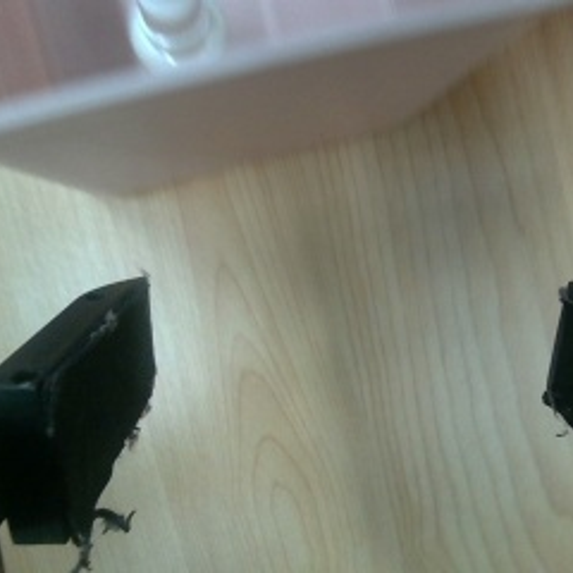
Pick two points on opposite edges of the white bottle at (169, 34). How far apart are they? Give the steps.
Physical size: about 3.7 cm
Edge pixels: (130, 34), (223, 34)
Size in the image = 223 - 130 = 93 px
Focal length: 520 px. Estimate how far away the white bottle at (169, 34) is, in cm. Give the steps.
Distance from the camera = focal length * physical size / size in the image = 520 * 3.7 / 93 = 20.7 cm
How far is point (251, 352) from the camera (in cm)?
21.8
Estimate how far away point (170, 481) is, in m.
0.22
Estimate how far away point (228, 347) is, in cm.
21.7
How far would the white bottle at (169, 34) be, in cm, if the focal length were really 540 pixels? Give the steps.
Distance from the camera = focal length * physical size / size in the image = 540 * 3.7 / 93 = 21.5 cm
